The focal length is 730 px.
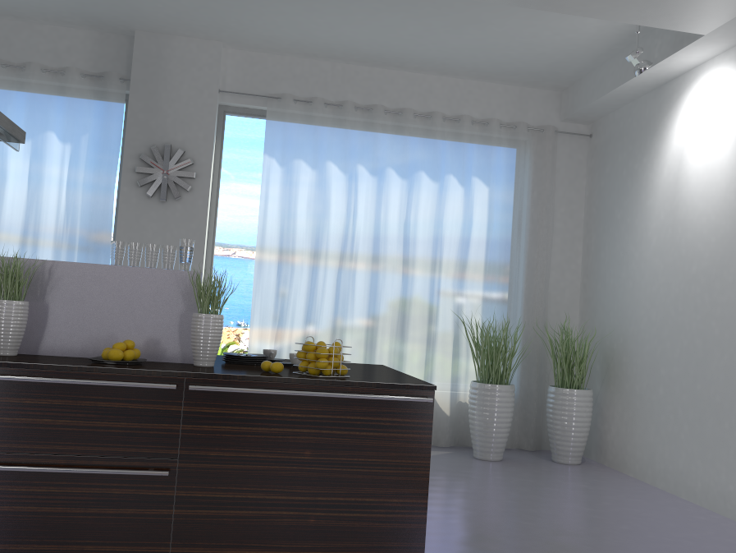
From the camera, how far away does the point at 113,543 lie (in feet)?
9.82

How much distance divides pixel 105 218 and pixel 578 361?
169 inches

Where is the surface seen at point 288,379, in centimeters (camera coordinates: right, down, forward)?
(-34, 44, 314)

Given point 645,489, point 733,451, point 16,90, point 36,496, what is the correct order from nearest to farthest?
point 36,496, point 733,451, point 645,489, point 16,90

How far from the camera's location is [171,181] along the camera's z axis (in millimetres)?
6316

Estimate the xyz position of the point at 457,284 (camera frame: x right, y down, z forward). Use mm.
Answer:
(838, 77, 6807)

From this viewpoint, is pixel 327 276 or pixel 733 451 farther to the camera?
pixel 327 276

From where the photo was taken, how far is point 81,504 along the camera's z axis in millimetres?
2980

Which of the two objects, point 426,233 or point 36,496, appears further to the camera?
point 426,233

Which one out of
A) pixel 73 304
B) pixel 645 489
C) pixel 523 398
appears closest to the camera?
pixel 73 304

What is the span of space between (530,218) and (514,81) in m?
1.32

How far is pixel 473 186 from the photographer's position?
6.93 meters

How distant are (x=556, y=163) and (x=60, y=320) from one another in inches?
202

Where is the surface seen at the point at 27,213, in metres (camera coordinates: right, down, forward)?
(-2.89, -0.54, 6.20)

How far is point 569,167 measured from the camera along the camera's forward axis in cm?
716

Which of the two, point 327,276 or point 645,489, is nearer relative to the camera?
point 645,489

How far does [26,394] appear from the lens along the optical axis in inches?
117

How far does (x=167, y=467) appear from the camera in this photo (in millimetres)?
3042

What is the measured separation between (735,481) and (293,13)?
465 cm

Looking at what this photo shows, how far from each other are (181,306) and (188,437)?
0.73m

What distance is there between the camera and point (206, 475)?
3067 mm

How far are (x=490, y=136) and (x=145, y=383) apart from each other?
4.78 meters

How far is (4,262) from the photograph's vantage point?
10.5ft
